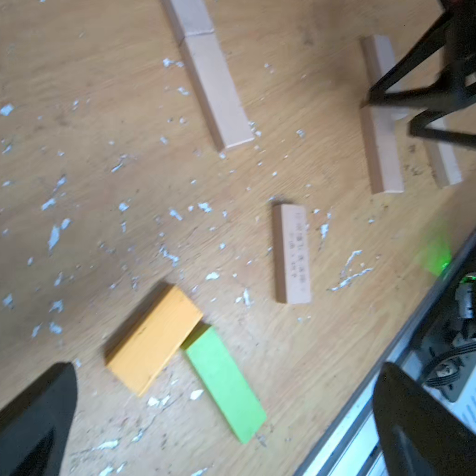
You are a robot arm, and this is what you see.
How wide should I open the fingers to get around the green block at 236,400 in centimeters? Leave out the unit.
2.5
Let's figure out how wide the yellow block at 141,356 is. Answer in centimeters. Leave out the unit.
2.9
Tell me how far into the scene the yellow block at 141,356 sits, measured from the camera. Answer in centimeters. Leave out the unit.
19.1
